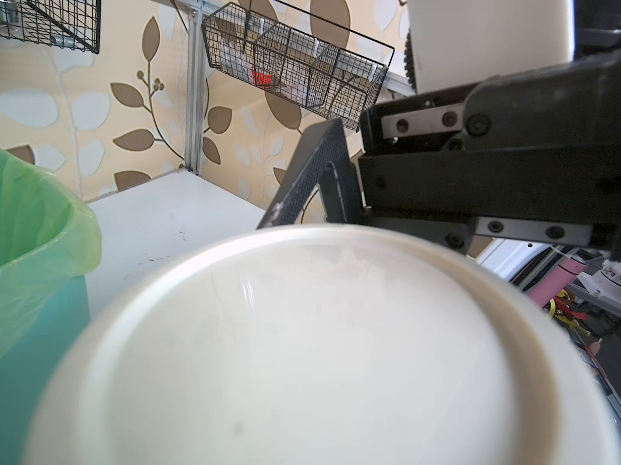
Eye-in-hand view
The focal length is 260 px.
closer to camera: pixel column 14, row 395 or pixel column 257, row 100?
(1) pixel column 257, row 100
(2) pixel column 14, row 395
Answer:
2
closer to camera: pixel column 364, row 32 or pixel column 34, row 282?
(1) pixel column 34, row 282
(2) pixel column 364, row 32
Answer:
1
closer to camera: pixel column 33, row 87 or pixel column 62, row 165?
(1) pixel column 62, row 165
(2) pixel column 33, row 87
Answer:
2
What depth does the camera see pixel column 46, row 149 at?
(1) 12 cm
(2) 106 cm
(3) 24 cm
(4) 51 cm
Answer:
4
